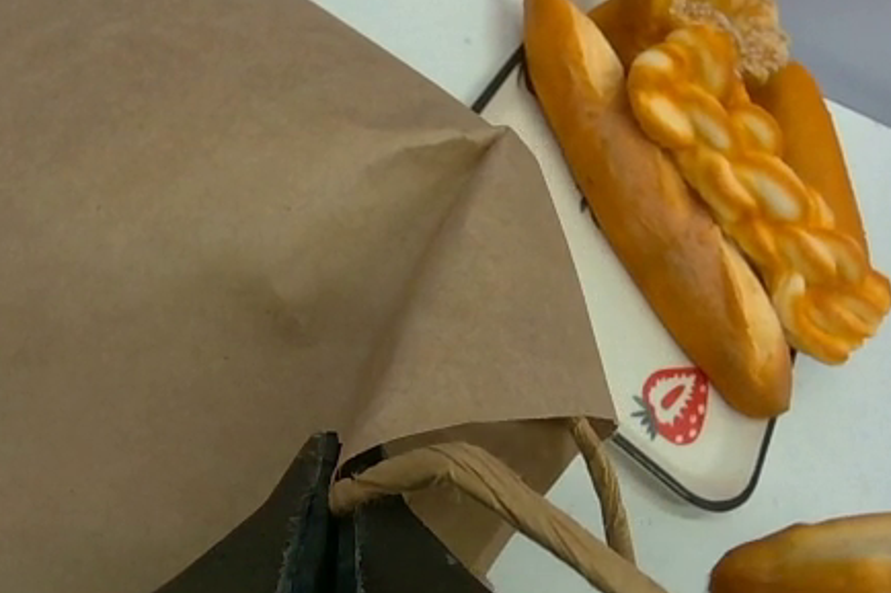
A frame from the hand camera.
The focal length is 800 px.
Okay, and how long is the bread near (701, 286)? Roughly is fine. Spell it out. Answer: twelve inches
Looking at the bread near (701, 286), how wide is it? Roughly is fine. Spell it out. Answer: two inches
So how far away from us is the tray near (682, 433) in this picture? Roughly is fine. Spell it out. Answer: nineteen inches
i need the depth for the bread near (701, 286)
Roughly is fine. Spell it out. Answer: eighteen inches
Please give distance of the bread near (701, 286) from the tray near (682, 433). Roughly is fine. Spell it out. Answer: three inches
